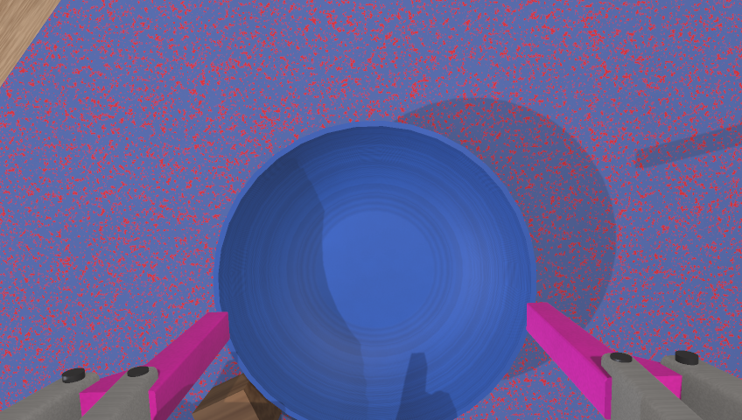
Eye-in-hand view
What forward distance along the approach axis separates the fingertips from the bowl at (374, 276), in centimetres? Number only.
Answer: 14
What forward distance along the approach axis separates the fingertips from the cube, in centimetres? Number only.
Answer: 11
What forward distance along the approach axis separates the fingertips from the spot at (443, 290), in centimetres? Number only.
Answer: 14
